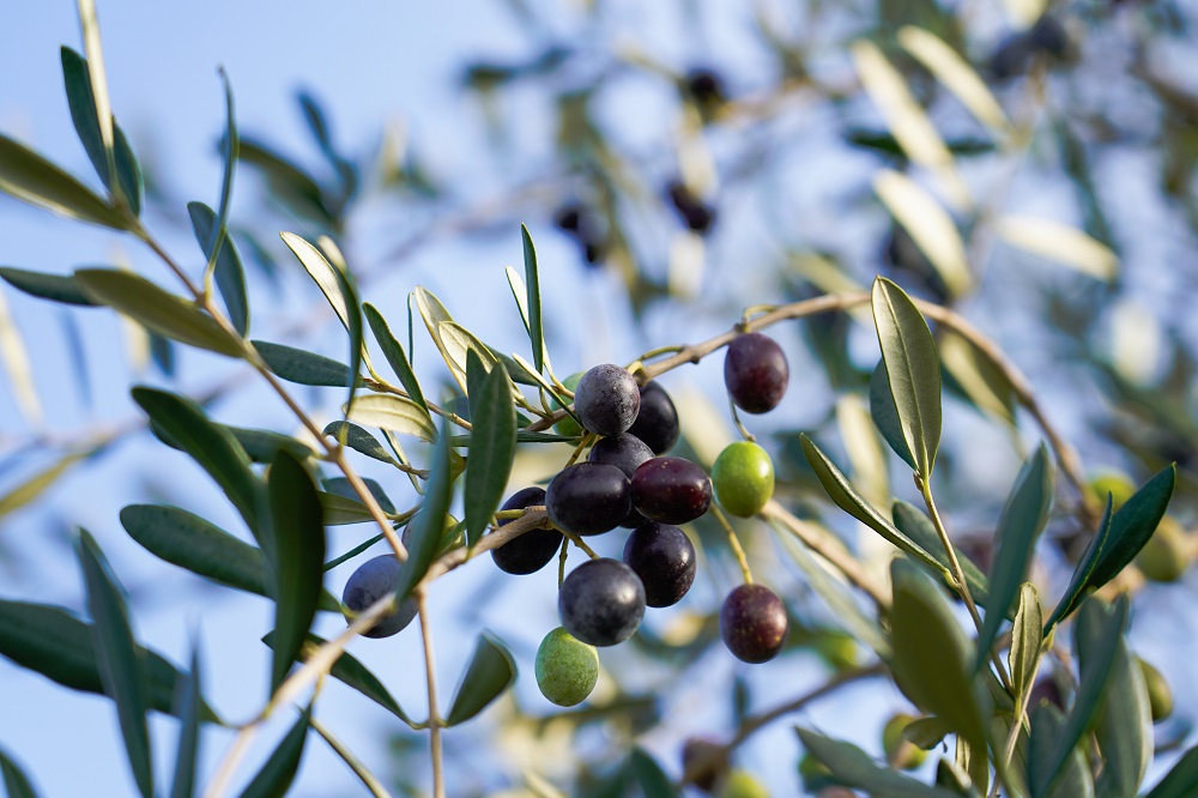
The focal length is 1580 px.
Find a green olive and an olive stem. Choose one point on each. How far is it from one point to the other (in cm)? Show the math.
Green olive: at (743, 478), depth ≈ 40.3 cm
Olive stem: at (733, 544), depth ≈ 40.8 cm
Gap across the image ≈ 1.7 cm
Depth gap = 40.8 - 40.3 = 0.5 cm
Distance = √(gap across the image² + depth gap²) = √(1.7² + 0.5²) = 1.8 cm
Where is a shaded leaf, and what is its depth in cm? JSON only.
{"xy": [294, 557], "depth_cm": 30.7}
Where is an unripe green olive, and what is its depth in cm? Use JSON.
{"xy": [566, 669], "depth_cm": 36.8}
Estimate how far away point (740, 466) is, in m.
0.405
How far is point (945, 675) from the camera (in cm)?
27.5
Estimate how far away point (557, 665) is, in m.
0.369
